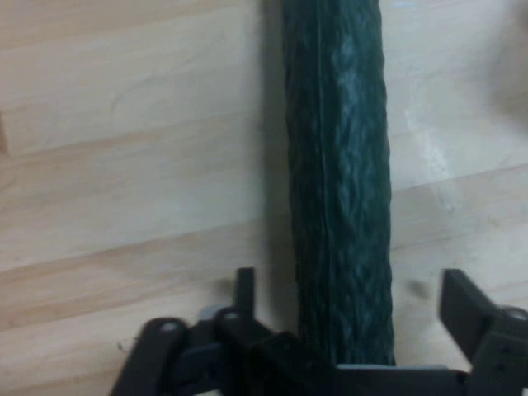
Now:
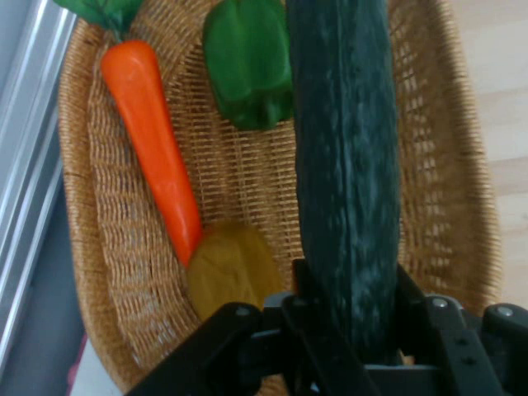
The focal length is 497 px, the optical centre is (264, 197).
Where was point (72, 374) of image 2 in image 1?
out of view
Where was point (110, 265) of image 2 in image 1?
out of view
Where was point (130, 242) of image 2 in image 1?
out of view
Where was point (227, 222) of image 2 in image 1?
out of view
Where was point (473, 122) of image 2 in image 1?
out of view
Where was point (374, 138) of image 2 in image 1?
moved
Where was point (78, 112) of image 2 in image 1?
out of view
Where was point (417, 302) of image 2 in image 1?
on the gripper
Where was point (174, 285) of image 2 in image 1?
out of view
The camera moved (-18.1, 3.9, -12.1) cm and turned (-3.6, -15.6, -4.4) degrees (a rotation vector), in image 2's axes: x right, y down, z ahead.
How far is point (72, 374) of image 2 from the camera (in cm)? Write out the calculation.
In image 1: out of view, so can't triangulate
Depth by eye ≈ 41.0 cm
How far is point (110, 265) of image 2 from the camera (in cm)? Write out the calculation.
In image 1: out of view, so can't triangulate
Depth by eye ≈ 34.8 cm
